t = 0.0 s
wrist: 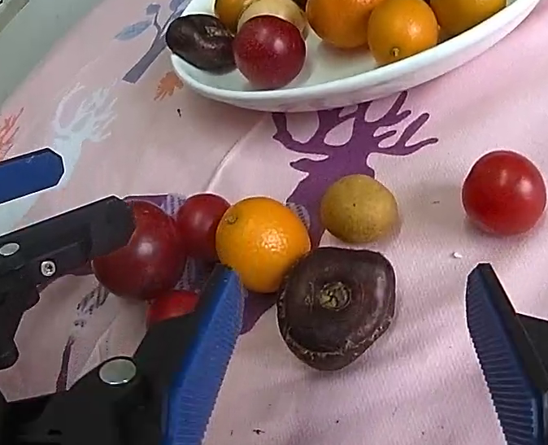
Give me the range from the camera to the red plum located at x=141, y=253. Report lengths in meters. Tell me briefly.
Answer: Roughly 0.188m from the viewpoint.
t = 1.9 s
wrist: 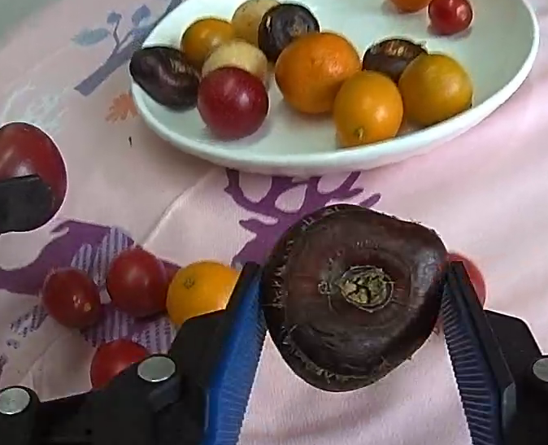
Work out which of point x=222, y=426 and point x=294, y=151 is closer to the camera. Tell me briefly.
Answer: Point x=222, y=426, it seems.
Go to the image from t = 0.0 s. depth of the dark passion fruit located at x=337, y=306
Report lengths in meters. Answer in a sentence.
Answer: The camera is 0.166m from the dark passion fruit located at x=337, y=306.
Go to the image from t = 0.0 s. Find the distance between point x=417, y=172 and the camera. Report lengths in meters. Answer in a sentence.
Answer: The camera is 0.204m from point x=417, y=172.
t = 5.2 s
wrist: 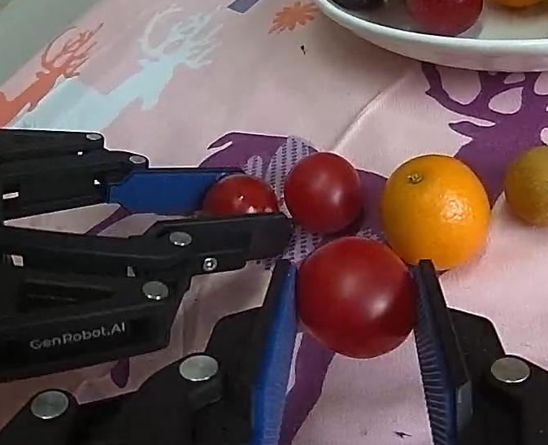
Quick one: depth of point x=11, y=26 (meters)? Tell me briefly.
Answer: Estimated at 1.086m.
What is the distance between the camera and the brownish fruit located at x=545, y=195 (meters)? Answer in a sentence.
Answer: Its depth is about 0.139m.
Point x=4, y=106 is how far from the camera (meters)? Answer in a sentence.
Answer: The camera is 0.386m from point x=4, y=106.
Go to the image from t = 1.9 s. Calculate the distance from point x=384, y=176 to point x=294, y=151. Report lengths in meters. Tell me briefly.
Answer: Close to 0.049m.
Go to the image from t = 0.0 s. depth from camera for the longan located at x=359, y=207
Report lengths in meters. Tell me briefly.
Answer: About 0.182m from the camera.
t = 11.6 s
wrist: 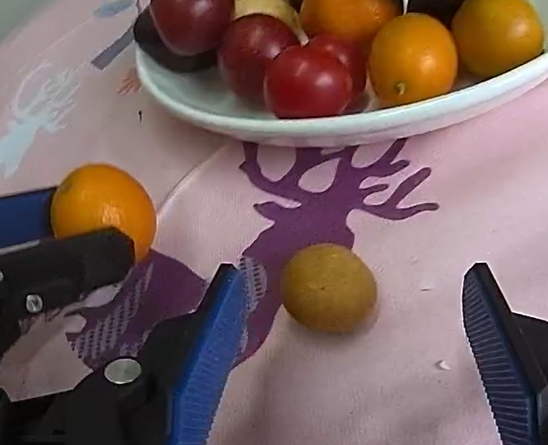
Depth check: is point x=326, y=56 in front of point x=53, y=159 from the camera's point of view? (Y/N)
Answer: Y.
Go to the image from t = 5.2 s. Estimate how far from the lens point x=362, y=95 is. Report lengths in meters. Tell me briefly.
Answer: Close to 0.228m.
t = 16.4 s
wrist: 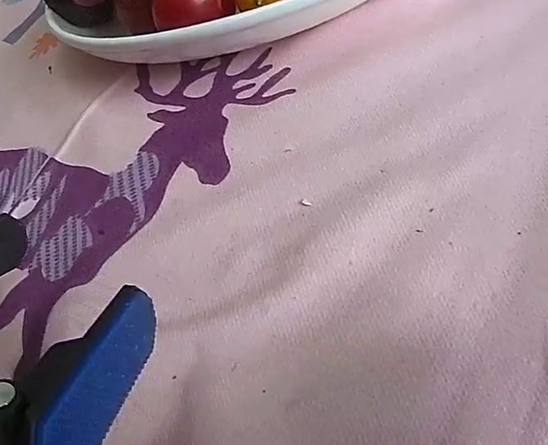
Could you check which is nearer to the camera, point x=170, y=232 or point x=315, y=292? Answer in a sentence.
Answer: Point x=315, y=292 is in front.
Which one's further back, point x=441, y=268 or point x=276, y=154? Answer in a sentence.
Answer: That would be point x=276, y=154.
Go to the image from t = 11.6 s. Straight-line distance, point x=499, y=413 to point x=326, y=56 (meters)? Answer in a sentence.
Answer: I'd say 0.128m.
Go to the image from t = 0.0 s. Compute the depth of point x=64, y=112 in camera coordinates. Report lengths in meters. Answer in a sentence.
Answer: Point x=64, y=112 sits about 0.400m away.
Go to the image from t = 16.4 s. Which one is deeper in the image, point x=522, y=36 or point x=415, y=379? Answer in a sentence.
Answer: Point x=522, y=36 is the more distant one.
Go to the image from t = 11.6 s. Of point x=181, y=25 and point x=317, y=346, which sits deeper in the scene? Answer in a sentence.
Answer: Point x=181, y=25 is deeper.
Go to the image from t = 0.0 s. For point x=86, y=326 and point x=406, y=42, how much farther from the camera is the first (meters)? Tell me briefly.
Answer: Roughly 0.040m.
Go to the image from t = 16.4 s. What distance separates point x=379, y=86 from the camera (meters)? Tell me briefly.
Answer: Looks like 0.197m.
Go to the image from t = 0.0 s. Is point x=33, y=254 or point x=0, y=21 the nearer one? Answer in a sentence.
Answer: Point x=33, y=254 is in front.
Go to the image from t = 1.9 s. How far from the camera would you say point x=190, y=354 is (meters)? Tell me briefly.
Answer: Depth: 0.093m.
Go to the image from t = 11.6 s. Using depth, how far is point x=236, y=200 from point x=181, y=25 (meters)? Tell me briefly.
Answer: About 0.079m, straight-line.
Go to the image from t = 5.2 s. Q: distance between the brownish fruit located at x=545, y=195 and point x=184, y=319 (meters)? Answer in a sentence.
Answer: The distance is about 0.139m.
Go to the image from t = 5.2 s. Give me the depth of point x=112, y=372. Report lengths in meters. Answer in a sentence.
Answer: It's 0.191m away.
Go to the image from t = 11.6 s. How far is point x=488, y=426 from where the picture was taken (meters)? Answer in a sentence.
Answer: It's roughly 0.122m from the lens.
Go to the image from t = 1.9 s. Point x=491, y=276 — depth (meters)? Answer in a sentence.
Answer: Point x=491, y=276 sits about 0.197m away.
